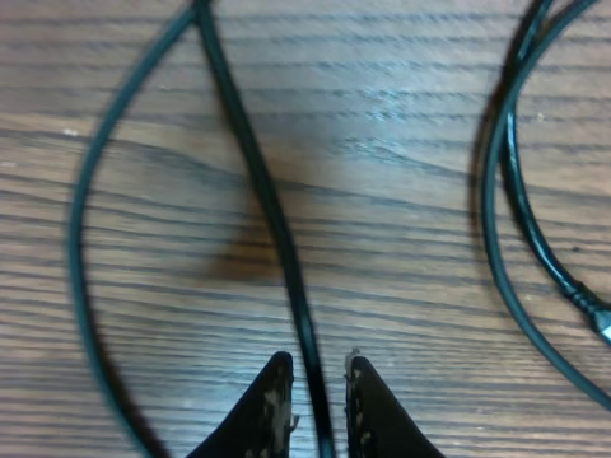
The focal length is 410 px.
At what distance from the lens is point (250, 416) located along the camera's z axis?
0.212ft

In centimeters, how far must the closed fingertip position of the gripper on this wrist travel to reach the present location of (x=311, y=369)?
3.6

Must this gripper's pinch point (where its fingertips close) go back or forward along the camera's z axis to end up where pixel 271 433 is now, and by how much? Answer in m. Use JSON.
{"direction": "back", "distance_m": 0.026}

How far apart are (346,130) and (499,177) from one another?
1.91 inches

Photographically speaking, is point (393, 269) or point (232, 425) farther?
point (393, 269)

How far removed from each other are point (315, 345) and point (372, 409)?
2.48 inches

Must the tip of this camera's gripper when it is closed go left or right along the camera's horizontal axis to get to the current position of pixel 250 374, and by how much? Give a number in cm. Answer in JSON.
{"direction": "left", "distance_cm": 2.1}

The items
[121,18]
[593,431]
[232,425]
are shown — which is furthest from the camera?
[593,431]

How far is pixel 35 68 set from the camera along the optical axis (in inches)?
4.56

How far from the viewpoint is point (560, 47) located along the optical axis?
4.59 inches

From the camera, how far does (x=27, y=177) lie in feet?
0.394

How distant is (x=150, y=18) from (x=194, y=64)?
0.64 inches

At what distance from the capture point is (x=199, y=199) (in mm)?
122

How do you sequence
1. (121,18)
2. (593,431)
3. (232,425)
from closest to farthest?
(232,425) → (121,18) → (593,431)

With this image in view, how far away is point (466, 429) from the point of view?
135mm

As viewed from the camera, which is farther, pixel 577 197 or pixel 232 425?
pixel 577 197

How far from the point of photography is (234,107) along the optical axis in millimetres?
117

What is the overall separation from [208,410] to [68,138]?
9.1cm

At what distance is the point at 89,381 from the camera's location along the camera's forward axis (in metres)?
0.130

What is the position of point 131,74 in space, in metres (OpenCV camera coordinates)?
(-0.048, -0.043, 0.116)

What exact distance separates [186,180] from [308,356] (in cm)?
6.5

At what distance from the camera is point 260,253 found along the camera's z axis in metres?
0.125

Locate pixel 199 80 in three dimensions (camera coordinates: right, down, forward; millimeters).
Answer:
(-30, -41, 117)

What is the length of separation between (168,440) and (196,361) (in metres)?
0.029

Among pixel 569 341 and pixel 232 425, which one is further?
pixel 569 341

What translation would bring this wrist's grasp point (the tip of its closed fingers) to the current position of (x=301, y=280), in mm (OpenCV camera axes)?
(-5, -18, 31)

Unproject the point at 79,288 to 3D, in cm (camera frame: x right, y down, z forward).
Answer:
(-6.6, 1.7, 12.5)
